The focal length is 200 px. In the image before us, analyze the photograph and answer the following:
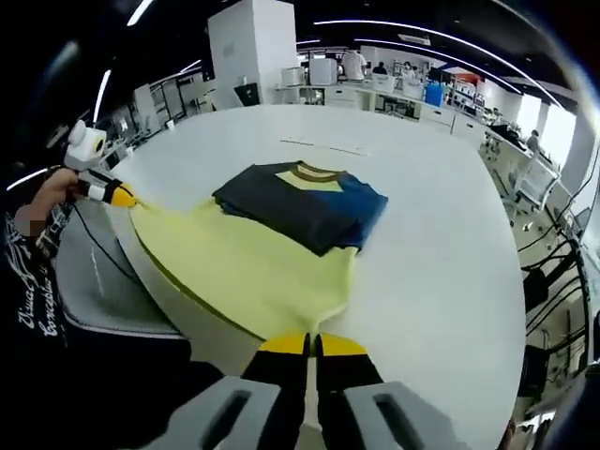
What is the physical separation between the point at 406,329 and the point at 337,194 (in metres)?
0.266

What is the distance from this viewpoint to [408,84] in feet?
4.815

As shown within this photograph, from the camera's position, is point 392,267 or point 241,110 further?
point 241,110

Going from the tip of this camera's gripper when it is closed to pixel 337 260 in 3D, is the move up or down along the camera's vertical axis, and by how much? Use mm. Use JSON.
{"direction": "up", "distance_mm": 27}

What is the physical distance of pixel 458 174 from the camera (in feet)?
1.471

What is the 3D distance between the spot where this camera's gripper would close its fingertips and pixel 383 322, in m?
0.129

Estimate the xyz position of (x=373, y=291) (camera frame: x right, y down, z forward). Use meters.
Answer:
(0.085, 0.067, 0.246)

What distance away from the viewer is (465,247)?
0.280 m

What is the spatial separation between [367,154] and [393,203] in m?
0.225

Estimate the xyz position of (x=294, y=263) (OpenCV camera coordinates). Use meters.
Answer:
(-0.020, 0.033, 0.273)

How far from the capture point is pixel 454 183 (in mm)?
414

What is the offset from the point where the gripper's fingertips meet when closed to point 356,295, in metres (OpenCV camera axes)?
(0.050, 0.017, 0.116)

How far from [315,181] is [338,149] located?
0.642 feet

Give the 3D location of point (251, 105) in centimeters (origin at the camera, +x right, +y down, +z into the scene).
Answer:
(-77.6, -182.1, 212.8)

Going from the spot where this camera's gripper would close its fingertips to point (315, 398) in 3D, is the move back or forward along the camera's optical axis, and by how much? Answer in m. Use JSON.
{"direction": "forward", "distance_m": 0.027}

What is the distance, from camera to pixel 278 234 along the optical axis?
31.0cm

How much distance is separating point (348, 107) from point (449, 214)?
85.93 inches

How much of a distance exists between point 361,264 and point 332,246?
0.052 metres

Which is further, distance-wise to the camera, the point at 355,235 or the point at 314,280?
the point at 355,235

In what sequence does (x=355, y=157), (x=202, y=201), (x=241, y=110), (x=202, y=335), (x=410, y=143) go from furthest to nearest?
1. (x=241, y=110)
2. (x=410, y=143)
3. (x=355, y=157)
4. (x=202, y=201)
5. (x=202, y=335)

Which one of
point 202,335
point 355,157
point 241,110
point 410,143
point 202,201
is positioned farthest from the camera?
point 241,110

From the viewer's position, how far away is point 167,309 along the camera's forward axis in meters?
0.233

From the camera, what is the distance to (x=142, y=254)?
30.4 centimetres

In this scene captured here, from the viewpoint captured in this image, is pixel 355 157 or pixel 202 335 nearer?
pixel 202 335

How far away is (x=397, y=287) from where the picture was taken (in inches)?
9.69

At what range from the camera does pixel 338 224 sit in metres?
0.316

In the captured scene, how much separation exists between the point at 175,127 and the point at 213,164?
1.265 meters
